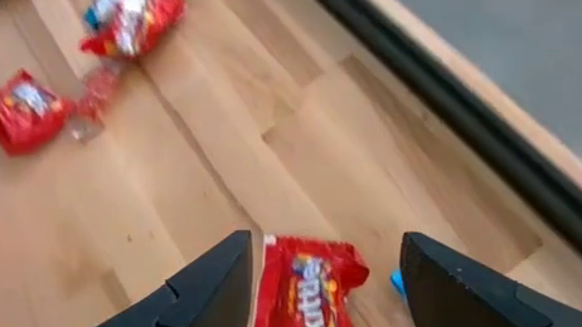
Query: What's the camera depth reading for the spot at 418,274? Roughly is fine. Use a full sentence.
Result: The spot at 418,274 sits 94 mm from the camera.
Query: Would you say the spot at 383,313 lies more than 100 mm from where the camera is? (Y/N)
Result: Y
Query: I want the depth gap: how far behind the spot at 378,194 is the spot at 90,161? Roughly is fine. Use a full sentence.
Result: The extra depth of the spot at 90,161 over the spot at 378,194 is 53 mm.
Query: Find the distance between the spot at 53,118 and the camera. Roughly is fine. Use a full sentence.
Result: The spot at 53,118 is at a depth of 312 mm.
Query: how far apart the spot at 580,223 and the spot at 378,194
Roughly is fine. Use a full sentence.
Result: The 3D distance between the spot at 580,223 and the spot at 378,194 comes to 109 mm.
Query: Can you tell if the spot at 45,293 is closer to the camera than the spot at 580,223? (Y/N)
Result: N
